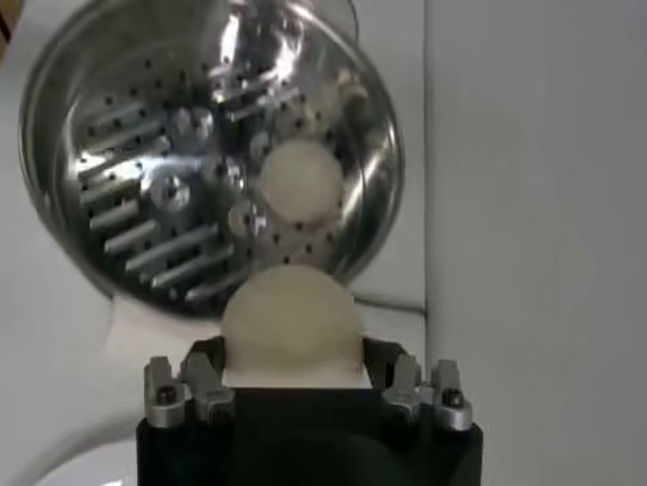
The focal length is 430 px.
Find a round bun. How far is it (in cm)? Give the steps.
Position in the image: (300, 178)
Edges: (280, 146), (325, 217)
Size in the image = sqrt((325 - 280)^2 + (217 - 146)^2) = 84 px
True size: about 7.5 cm
Depth = focal length * true size / size in the image = 430 * 7.5 / 84 = 38.4 cm
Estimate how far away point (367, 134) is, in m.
0.39
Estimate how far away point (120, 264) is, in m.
0.36
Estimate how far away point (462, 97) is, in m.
0.56
